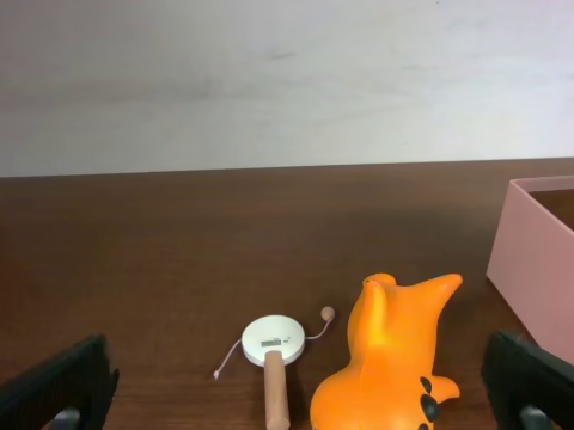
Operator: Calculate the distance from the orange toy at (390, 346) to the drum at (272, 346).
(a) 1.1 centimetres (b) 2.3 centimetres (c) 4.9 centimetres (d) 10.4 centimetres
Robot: (d)
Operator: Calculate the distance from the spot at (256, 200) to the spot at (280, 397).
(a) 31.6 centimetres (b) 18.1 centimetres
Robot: (a)
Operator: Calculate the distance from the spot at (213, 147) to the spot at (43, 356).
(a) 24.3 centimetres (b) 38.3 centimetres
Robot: (b)
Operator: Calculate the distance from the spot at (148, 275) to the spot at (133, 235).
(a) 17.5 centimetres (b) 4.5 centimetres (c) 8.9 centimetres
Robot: (c)
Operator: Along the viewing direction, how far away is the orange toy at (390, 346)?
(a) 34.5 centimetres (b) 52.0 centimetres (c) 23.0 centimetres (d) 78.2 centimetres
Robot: (c)
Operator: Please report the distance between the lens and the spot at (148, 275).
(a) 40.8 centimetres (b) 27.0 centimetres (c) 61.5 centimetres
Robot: (a)
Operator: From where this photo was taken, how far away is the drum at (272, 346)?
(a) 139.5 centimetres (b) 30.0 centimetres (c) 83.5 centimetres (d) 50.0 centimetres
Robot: (b)
